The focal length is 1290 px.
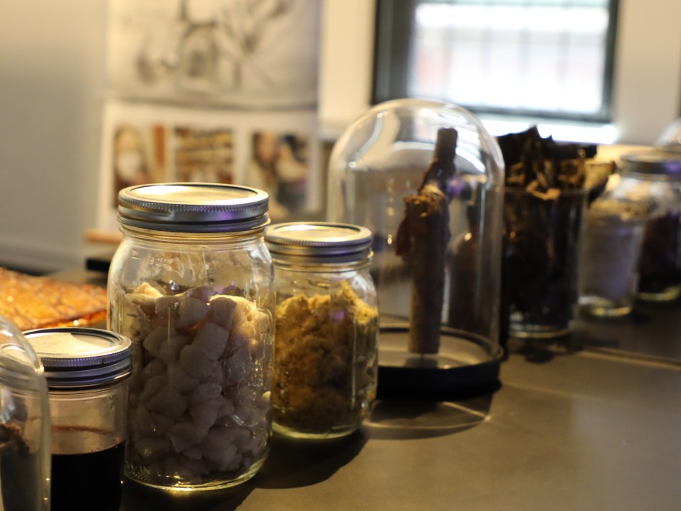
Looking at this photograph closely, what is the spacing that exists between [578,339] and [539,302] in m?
0.07

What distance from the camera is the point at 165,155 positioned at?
3.59m

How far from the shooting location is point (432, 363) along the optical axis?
1.20 meters

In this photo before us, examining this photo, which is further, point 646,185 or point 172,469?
point 646,185

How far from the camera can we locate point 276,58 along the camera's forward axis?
11.1ft

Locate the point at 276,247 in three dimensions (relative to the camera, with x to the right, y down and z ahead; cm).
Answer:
(-5, -1, 101)

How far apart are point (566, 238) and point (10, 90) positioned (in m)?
4.14

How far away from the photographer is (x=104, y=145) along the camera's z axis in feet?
12.0

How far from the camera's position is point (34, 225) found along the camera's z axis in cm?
519

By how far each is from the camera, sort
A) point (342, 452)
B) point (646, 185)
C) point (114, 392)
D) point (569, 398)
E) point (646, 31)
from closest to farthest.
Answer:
point (114, 392) → point (342, 452) → point (569, 398) → point (646, 185) → point (646, 31)

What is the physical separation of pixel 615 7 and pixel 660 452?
14.2 ft

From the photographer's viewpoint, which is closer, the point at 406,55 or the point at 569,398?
the point at 569,398

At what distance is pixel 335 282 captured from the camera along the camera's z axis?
1.01 metres

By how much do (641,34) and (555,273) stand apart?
3.90m

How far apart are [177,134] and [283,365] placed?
8.60ft

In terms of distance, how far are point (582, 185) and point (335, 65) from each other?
172 inches

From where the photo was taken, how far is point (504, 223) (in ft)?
4.34

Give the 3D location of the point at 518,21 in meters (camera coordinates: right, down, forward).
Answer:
(0.73, -0.96, 5.43)

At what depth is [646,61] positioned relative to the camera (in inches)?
200

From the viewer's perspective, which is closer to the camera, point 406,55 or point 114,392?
point 114,392

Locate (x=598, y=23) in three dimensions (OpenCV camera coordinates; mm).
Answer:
(1015, -918, 5252)

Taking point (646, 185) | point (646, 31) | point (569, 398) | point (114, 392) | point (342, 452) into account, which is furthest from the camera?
point (646, 31)

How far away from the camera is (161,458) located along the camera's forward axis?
0.89 meters
